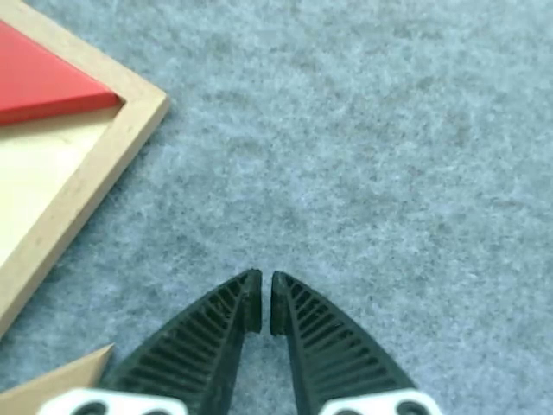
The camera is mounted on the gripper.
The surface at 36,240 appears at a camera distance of 4.6 inches.
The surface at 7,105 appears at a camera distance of 4.8 inches.
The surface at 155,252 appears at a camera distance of 5.1 inches.
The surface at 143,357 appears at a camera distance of 3.3 inches.
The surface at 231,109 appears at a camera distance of 5.5 inches.
